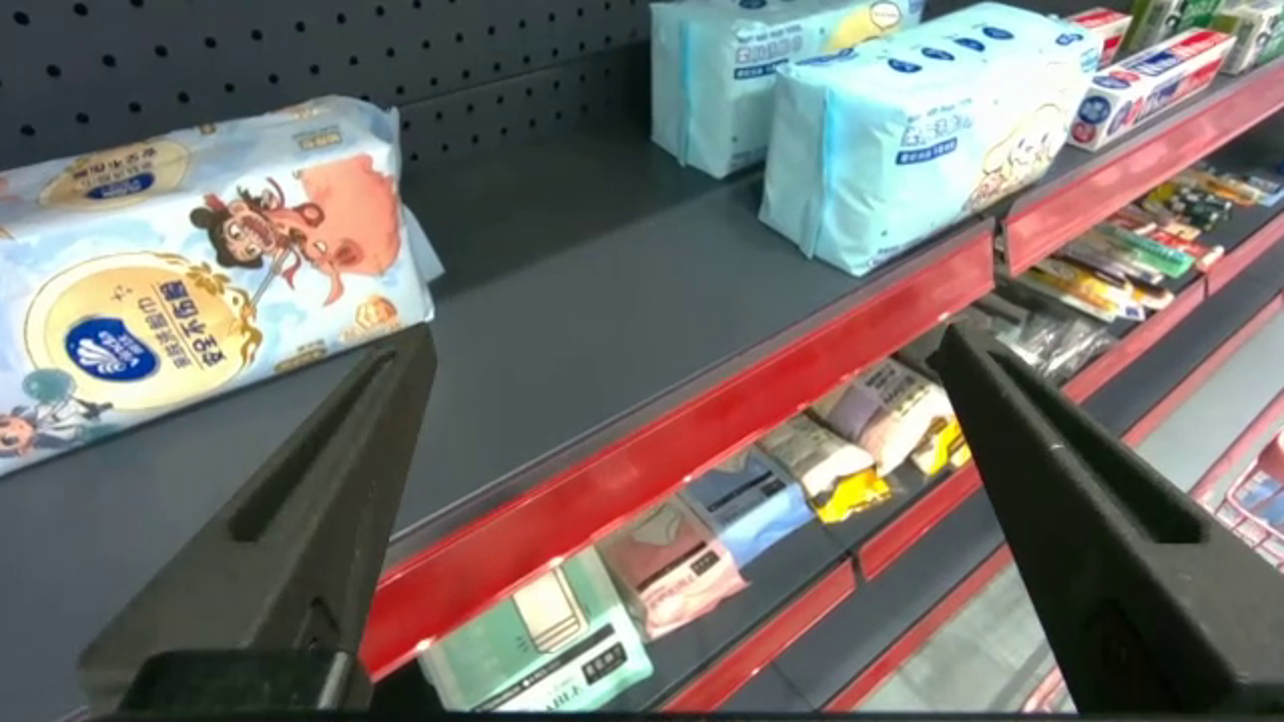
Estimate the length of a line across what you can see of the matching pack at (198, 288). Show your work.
True size ≈ 12.1 cm
Edges: (157, 136), (226, 392)
Size in pixels = √((226 − 157)² + (392 − 136)²) = 265 px
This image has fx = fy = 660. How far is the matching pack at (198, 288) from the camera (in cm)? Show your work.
Distance = focal length × true size ÷ size in pixels = 660 × 12.1 ÷ 265 = 30.1 cm
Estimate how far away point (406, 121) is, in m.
0.49
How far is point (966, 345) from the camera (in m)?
0.12
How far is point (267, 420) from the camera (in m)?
0.32
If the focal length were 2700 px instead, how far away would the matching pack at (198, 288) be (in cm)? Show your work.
Distance = focal length × true size ÷ size in pixels = 2700 × 12.1 ÷ 265 = 123.3 cm
